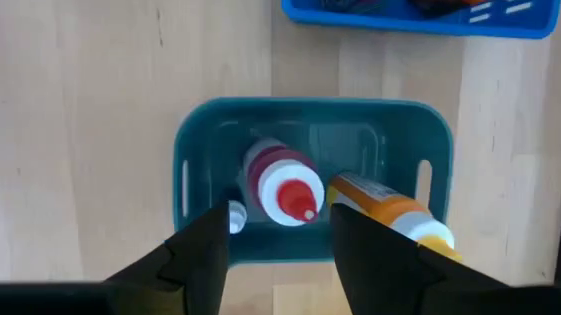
sideways move needed to align with the small white cap at 237,208?

left by 20 millimetres

Where does the blue tray at 517,15 lie vertically with respect to the gripper's line of approach, according to the wrist camera?

up by 70 millimetres

How far would the fingers have to move in a straight line to touch the teal tray at 368,137?

151 millimetres

Can you see if the blue tray at 517,15 is left of the fingertips? True or false?

false

Along the approach direction, how far must the gripper still advance to reach the blue tray at 517,15?

115 millimetres

How far forward, along the gripper's axis, is the small white cap at 237,208 from the tips of the jaws?

84 millimetres

